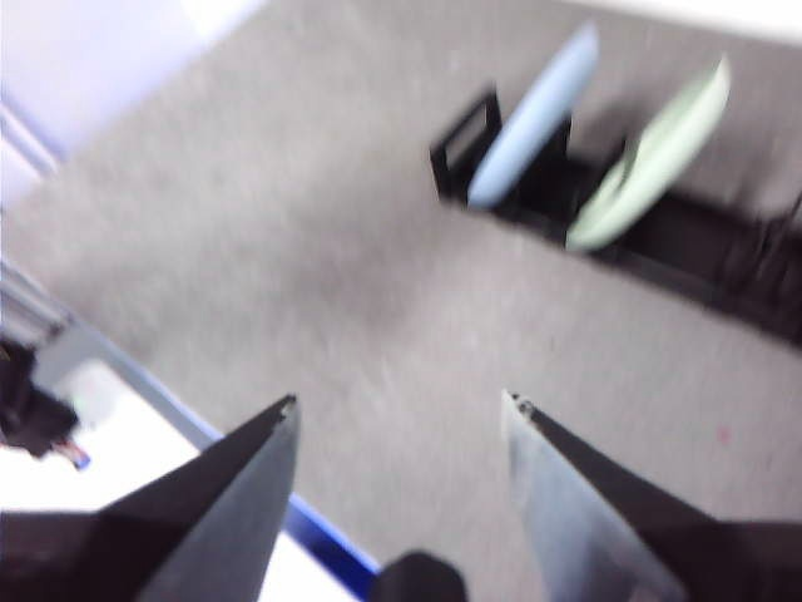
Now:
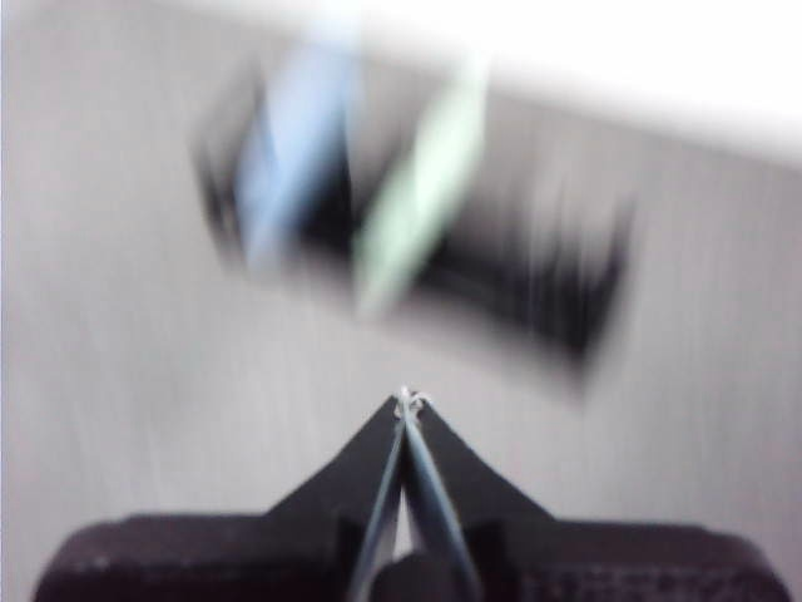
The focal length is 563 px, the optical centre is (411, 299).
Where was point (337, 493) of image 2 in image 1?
on the gripper
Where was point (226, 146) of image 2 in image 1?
[449, 113]
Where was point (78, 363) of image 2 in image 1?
[326, 300]
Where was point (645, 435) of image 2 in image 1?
out of view
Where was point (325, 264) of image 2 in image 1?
[535, 228]
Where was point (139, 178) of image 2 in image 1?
[374, 144]
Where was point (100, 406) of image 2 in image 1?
[342, 337]
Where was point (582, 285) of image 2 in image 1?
out of view
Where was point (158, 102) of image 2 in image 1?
[392, 73]
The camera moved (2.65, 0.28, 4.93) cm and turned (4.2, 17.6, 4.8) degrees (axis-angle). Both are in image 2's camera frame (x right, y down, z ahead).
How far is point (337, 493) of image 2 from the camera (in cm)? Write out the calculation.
Same point in image 1: it moves with the camera, so can't triangulate
Depth ≈ 8.6 cm
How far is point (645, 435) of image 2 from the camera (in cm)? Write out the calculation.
Same point in image 1: out of view, so can't triangulate
Depth ≈ 48.5 cm
